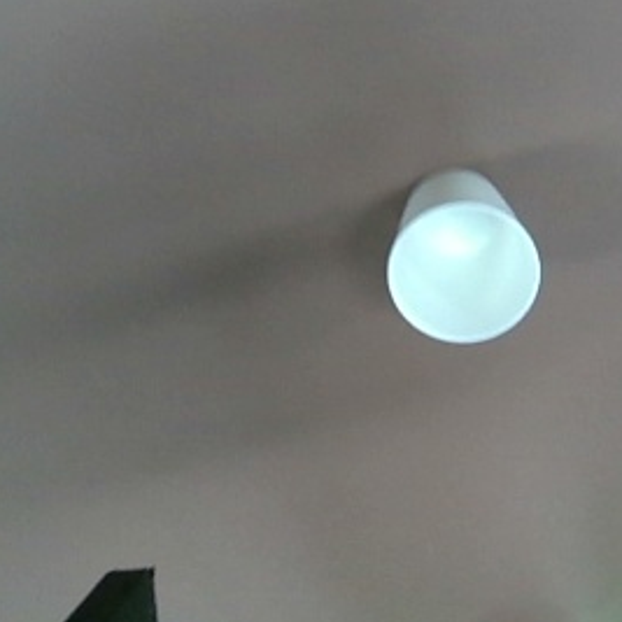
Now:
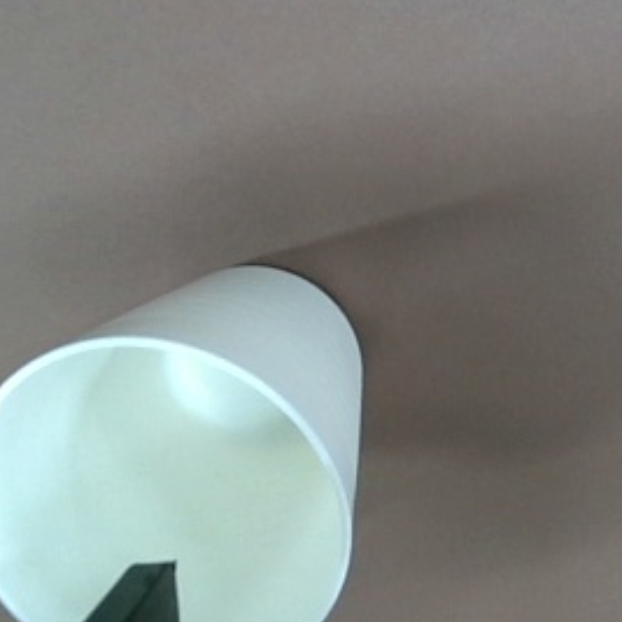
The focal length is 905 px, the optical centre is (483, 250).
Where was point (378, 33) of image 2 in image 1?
[539, 67]
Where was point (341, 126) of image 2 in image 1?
[517, 108]
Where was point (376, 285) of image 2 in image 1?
[524, 181]
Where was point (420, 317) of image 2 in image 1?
[543, 196]
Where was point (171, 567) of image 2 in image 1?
on the gripper
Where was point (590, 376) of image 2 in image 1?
[618, 225]
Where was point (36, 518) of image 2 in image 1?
[407, 278]
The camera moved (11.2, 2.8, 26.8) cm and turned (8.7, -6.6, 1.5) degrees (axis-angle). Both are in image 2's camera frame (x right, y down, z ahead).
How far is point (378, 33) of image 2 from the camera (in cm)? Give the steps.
Match in image 1: (539, 67)
Lens distortion: small
Without the rotation = (539, 67) rotated by (-8.7, 6.6, -1.5) degrees = (640, 203)
Disparity in x = 640 − 378 = 262 px
Pixels from centre = 640 − 483 = 157 px
Depth = (focal length × move right − pixels from centre × move ahead) ÷ disparity = (905 × 11.2 − 157 × 26.8) ÷ 262 = (10136 − 4207.6) ÷ 262 = 5928.4 ÷ 262 = 22.6 cm
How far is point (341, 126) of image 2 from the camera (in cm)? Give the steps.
Match in image 1: (517, 108)
Lens distortion: small
Without the rotation = (517, 108) rotated by (-8.7, 6.6, -1.5) degrees = (619, 244)
Disparity in x = 619 − 341 = 278 px
Pixels from centre = 619 − 483 = 136 px
Depth = (focal length × move right − pixels from centre × move ahead) ÷ disparity = (905 × 11.2 − 136 × 26.8) ÷ 278 = (10136 − 3644.8) ÷ 278 = 6491.2 ÷ 278 = 23.3 cm
